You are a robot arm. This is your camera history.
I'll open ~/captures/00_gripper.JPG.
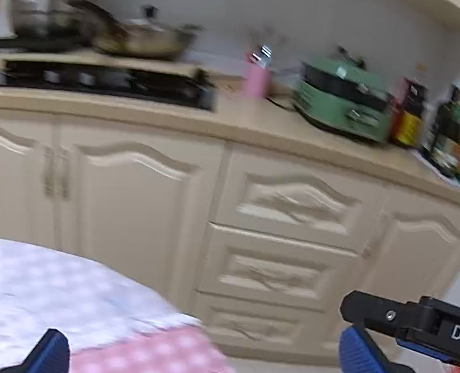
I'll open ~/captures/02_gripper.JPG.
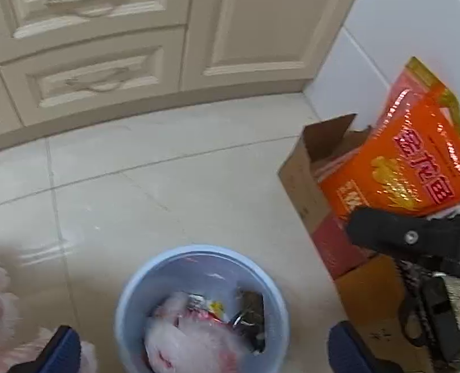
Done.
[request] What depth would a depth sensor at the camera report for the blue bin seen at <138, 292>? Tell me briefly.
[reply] Looks like 48.7 cm.
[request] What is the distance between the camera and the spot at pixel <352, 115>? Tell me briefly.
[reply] 83.5 cm or so.
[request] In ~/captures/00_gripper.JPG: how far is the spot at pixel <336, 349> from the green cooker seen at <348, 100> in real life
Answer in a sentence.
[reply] They're about 82.8 cm apart.
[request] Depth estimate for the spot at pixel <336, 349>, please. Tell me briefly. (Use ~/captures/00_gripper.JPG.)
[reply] 109.3 cm from the camera.
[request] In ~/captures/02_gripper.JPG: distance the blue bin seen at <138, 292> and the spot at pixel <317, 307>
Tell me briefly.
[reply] About 47.5 cm.
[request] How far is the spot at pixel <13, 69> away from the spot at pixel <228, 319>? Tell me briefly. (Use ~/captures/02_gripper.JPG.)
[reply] Straight line: 69.1 cm.
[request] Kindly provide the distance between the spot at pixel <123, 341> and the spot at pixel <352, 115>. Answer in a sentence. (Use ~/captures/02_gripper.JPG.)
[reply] The distance is about 72.6 cm.
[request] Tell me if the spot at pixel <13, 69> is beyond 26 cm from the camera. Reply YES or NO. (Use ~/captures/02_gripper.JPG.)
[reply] YES
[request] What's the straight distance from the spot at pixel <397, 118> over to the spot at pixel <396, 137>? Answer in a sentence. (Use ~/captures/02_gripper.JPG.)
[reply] I'd say 3.8 cm.
